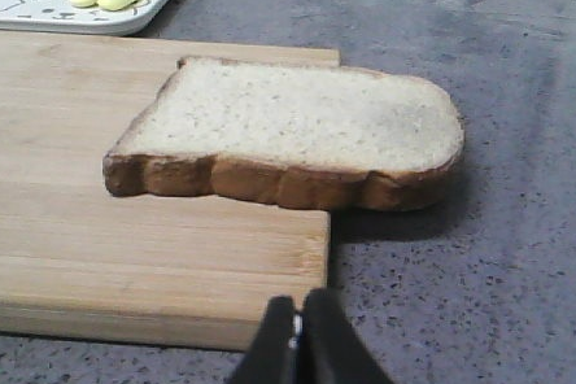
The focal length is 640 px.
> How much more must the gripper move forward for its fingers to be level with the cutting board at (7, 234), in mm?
106
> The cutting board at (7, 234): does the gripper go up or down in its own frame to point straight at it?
down
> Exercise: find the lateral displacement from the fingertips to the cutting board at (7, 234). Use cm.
10.6 left
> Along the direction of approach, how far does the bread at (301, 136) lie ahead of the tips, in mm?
153
